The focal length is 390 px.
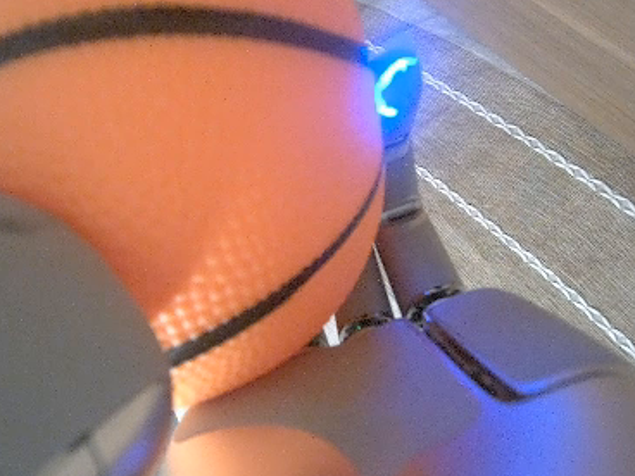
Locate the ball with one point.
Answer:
[178,138]

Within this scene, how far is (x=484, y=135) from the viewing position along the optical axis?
505 millimetres

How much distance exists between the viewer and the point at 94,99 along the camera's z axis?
0.051m

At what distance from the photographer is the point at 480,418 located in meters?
0.057

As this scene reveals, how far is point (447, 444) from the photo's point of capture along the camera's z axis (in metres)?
0.055

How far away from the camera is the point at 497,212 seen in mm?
495

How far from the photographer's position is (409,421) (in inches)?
2.31

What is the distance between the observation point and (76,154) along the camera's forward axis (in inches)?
1.98

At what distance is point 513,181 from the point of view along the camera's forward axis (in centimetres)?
49.2
